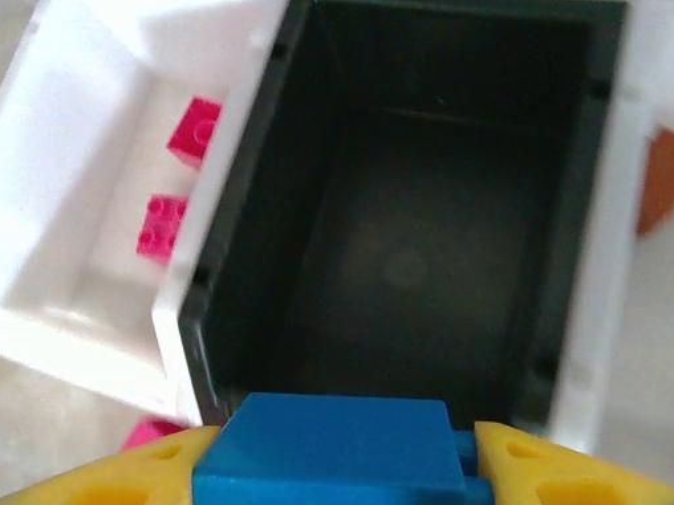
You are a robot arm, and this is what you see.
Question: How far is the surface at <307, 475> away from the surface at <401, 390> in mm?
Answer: Best guess: 168 mm.

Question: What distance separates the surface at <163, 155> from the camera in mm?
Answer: Estimated at 289 mm.

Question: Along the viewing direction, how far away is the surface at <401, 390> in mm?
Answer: Approximately 227 mm.

